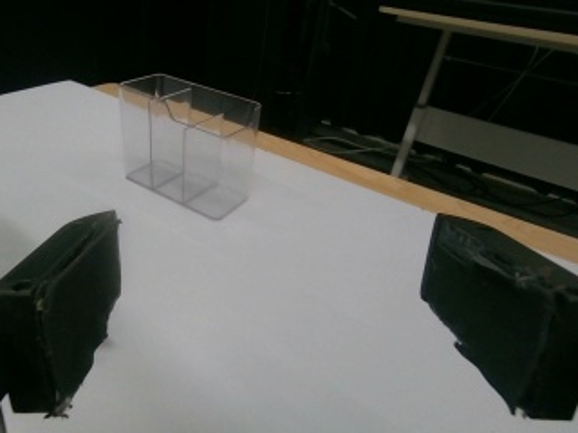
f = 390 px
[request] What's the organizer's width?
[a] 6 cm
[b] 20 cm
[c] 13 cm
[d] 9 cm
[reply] [c] 13 cm
